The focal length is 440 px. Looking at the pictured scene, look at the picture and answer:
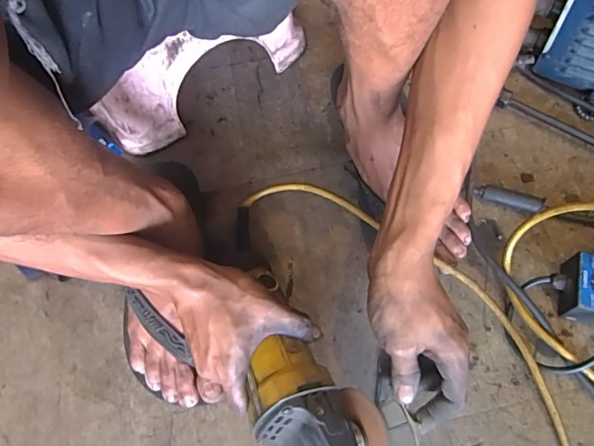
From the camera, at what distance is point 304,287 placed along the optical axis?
481mm

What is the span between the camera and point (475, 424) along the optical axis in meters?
0.405

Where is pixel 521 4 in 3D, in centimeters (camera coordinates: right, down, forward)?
(14.8, -14.4, 28.3)

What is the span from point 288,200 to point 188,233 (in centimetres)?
13.8

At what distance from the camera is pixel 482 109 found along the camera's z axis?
302mm

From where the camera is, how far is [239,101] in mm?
603

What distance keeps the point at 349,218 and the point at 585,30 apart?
346mm

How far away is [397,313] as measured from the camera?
305 millimetres

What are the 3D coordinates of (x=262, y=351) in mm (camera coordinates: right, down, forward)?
(-27, 106, 370)

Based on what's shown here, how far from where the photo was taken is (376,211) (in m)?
0.463

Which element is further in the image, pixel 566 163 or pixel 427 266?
pixel 566 163

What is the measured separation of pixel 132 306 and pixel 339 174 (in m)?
0.268

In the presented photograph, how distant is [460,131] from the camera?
30.4cm

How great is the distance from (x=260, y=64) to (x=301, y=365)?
43.3cm

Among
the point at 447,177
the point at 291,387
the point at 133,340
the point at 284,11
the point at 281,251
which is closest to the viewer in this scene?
the point at 447,177

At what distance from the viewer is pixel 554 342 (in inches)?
15.89

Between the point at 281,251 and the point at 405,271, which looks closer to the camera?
the point at 405,271

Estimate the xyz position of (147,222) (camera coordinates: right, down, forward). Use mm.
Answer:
(-124, 0, 386)

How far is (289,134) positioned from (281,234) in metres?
0.137

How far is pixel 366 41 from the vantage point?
299 mm

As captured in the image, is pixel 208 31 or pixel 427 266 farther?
pixel 208 31

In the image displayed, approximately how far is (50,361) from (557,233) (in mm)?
560

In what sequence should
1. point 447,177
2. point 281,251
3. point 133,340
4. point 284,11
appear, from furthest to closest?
1. point 281,251
2. point 133,340
3. point 284,11
4. point 447,177
